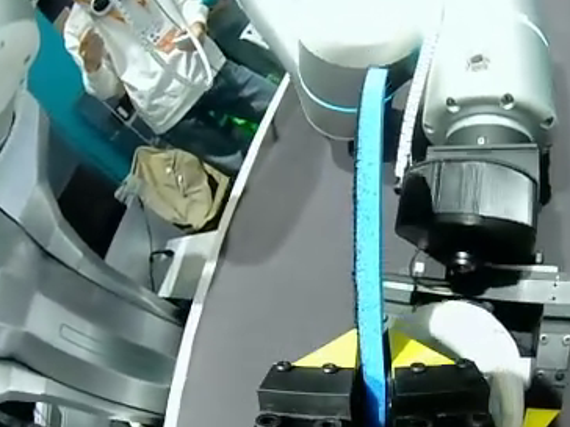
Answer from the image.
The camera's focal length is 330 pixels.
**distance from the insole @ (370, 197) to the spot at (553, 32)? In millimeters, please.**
447 mm.

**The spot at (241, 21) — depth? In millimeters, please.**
1615 mm.

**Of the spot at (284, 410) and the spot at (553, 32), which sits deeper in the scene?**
The spot at (553, 32).

